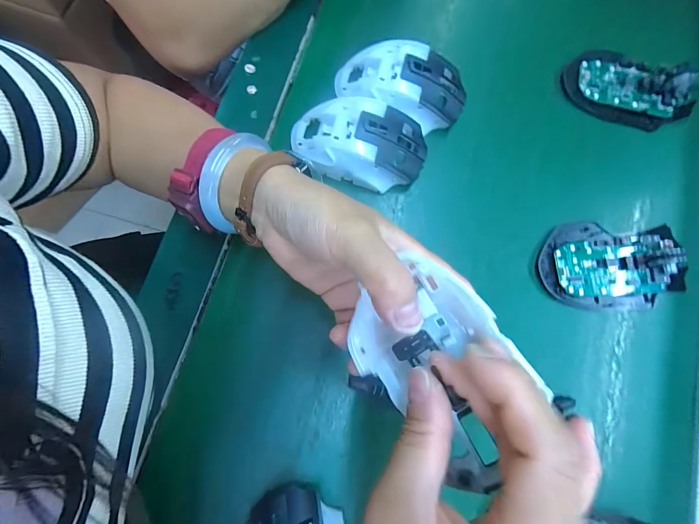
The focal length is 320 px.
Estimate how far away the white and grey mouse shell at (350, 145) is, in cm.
27.8
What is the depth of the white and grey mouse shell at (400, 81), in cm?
28.8
